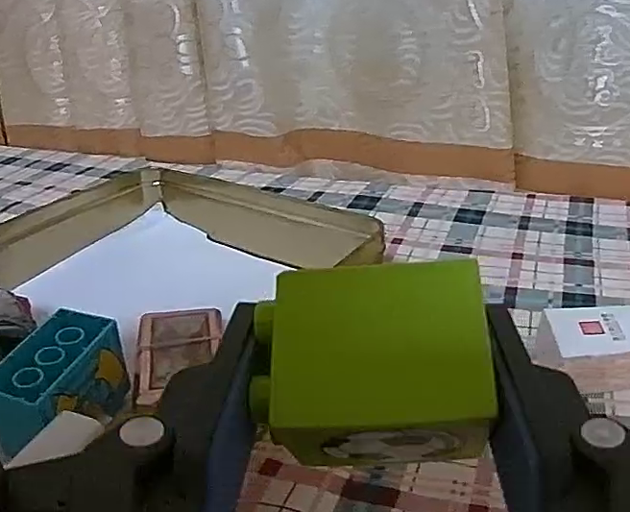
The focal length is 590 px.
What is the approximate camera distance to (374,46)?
47.6 cm

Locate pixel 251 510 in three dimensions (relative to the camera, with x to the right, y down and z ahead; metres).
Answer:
(-0.026, 0.098, 0.211)

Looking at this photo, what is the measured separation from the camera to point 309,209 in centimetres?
34.6

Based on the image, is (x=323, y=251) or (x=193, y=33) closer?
(x=323, y=251)

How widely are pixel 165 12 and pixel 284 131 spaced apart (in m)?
0.16

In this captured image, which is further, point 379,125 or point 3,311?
point 379,125

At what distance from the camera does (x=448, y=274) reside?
0.10m

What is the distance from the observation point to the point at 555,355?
0.26 metres

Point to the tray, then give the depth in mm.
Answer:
[284, 222], 363 mm

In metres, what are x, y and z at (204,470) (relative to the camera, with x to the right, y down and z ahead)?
(-0.015, 0.029, 0.076)

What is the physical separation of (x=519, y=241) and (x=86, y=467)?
37.3cm

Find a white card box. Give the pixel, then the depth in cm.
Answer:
(620, 342), 24.6 cm

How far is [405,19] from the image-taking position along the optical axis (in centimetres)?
44.9

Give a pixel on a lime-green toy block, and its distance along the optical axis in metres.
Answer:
(385, 356), 0.099 metres

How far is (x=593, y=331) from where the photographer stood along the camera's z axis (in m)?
0.26

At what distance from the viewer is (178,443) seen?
3.16 inches

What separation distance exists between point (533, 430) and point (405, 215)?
37.6 centimetres

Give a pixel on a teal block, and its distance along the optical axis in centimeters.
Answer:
(54, 376), 21.6 centimeters

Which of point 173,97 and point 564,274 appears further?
point 173,97

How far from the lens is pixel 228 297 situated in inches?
13.52

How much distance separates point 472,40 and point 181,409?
0.42 m
